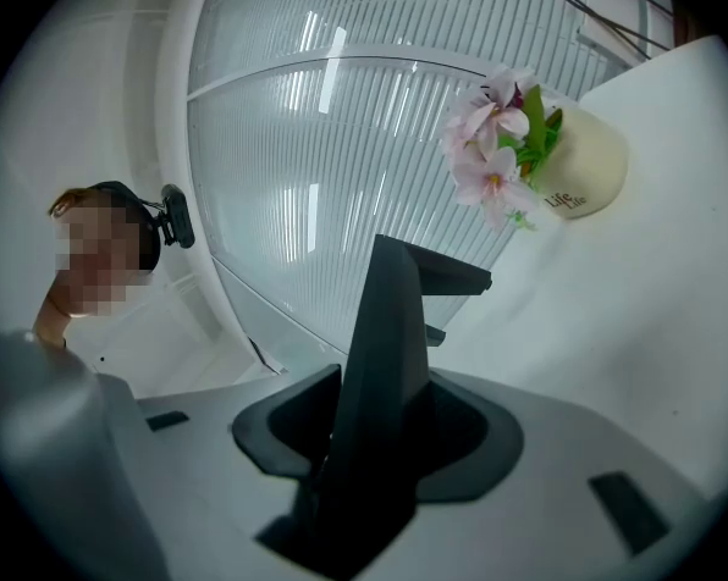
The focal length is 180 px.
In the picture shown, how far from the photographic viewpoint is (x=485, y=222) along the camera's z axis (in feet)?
1.136

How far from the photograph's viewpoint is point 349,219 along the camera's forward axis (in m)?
0.509

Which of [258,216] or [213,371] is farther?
[213,371]

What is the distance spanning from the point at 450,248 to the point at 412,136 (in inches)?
10.85

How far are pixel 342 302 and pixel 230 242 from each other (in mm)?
832

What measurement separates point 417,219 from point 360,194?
0.163 meters

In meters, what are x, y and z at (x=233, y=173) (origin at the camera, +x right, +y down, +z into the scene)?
(-0.598, -0.516, 0.652)

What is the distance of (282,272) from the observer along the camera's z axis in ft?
2.708

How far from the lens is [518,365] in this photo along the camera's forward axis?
183 millimetres

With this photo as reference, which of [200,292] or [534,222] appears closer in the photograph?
[534,222]

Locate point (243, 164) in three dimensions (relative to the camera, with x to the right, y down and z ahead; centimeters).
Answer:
(-50.5, -51.1, 59.2)

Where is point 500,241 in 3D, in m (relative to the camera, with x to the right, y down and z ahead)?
(0.308, -0.109, 0.349)

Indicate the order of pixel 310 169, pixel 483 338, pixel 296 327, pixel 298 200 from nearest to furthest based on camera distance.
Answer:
1. pixel 483 338
2. pixel 310 169
3. pixel 298 200
4. pixel 296 327

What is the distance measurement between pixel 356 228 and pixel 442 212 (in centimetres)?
24.6

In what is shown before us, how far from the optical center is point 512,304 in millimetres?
246

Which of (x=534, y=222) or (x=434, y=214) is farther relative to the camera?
(x=434, y=214)

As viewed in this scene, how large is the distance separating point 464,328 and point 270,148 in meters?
0.814

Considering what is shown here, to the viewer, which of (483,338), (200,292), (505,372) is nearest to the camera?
(505,372)

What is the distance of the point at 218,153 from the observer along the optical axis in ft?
2.088

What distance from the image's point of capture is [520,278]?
24.1 centimetres

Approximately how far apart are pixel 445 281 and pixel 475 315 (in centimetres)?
28.7

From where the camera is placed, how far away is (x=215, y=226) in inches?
38.68

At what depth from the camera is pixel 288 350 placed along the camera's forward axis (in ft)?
4.461
